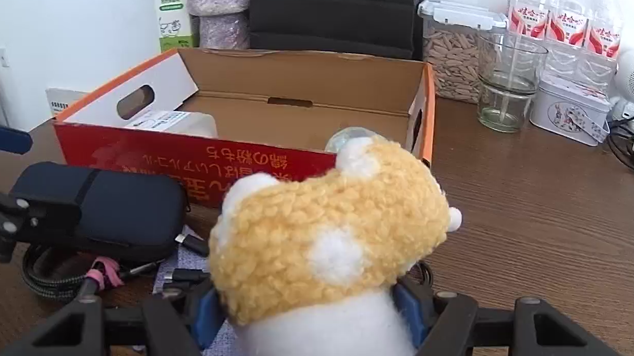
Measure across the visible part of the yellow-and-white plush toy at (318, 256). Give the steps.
Actual span ~ 5.8 cm
Opposite edges: (217, 222), (395, 283)
Apparent span = sqrt((395 - 217)**2 + (283 - 222)**2) = 188 px
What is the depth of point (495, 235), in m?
0.27
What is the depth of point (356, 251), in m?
0.10
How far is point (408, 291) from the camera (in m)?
0.10
